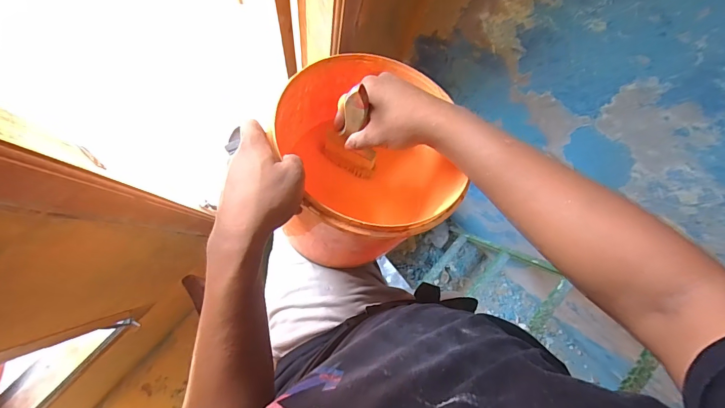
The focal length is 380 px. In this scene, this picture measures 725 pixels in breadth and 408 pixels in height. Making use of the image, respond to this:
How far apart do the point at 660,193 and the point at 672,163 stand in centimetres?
10.0

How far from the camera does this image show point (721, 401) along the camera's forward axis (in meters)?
0.21

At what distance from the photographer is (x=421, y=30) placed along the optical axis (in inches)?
37.95

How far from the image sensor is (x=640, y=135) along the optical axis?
2.375 feet

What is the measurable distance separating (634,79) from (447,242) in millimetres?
1295

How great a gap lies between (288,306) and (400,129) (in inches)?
10.75

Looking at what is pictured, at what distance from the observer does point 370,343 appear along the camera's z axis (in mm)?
294

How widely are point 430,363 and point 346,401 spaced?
0.07 m

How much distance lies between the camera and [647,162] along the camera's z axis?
762mm

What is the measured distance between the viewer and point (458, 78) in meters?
1.01

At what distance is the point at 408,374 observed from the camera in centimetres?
24.1

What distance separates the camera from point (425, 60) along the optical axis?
3.440ft

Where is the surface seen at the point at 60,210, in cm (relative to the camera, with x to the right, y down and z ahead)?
(-32.5, 0.7, 41.4)

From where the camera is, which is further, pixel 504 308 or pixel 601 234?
pixel 504 308

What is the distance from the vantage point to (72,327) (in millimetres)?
740

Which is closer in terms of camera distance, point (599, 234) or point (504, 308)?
point (599, 234)

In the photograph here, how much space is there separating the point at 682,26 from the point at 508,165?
0.43 m

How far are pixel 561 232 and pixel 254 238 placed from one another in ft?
0.82

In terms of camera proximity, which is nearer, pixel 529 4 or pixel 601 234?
pixel 601 234

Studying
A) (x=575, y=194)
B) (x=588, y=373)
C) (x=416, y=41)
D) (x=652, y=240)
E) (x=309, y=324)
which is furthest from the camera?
(x=588, y=373)

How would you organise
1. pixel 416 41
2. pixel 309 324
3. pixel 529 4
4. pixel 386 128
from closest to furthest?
pixel 386 128 → pixel 309 324 → pixel 529 4 → pixel 416 41

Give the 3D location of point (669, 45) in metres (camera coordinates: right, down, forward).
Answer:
(0.452, -0.233, 0.566)

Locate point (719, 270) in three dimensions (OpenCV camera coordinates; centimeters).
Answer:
(24.6, 4.6, 26.5)
